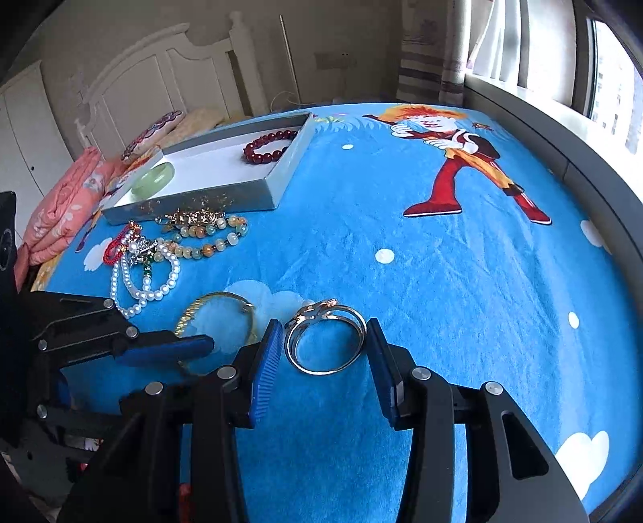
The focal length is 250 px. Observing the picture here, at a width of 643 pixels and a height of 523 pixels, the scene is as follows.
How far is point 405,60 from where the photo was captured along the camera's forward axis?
22.44 inches

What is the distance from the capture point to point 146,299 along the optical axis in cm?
16.1

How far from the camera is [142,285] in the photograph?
0.179m

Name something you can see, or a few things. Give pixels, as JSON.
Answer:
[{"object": "silver bangle", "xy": [328, 340]}]

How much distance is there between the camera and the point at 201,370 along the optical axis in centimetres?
12.7

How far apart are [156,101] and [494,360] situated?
1.599m

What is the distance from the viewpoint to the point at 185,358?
0.120 meters

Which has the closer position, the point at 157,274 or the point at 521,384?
the point at 521,384

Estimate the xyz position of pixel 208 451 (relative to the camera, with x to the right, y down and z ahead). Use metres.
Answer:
(-0.029, 0.047, 0.044)

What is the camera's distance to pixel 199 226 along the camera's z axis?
0.661 ft

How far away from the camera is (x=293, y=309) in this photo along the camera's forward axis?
14.5 centimetres

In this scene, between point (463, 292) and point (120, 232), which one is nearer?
point (463, 292)

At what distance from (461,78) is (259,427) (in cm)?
68.9

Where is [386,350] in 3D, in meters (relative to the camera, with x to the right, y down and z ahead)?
(0.025, 0.034, 0.093)

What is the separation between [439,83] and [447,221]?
70.0cm

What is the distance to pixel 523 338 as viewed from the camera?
0.346ft

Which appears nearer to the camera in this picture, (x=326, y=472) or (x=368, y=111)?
(x=326, y=472)

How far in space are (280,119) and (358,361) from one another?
0.315 m
